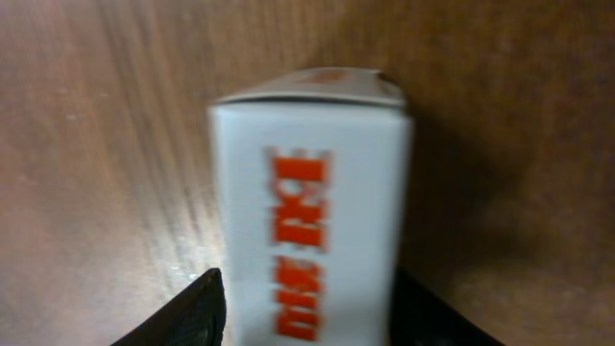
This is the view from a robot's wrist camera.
- How far does the camera sit from the spot at (446, 145)?
1. 1.9 in
2. 3.4 in
- 2
- How far does the camera sit from the spot at (194, 134)?
1. 4.0 in
2. 1.9 in
- 1
- How far does the camera sit from the spot at (196, 179)?
1. 4.2 in
2. 8.1 in
- 1
- How far does the camera sit from the spot at (205, 100)?
1. 3.8 in
2. 15.3 in
3. 7.6 in
4. 1.9 in
- 1
- How far does the camera sit from the spot at (65, 209)?
1. 2.8 in
2. 5.0 in
- 2
